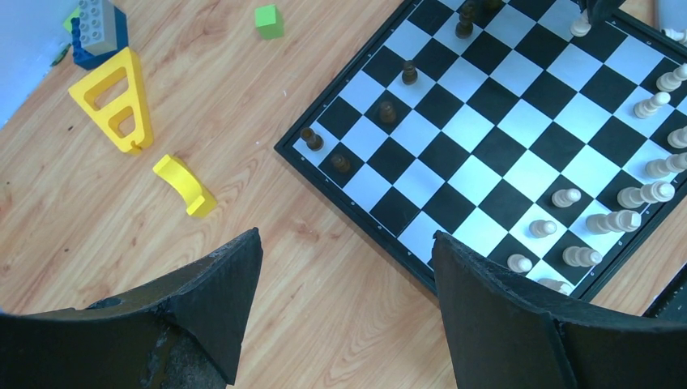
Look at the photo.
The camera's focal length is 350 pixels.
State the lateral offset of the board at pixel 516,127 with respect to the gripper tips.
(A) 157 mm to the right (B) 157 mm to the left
A
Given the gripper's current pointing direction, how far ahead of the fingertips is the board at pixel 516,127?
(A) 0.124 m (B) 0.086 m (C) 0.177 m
C
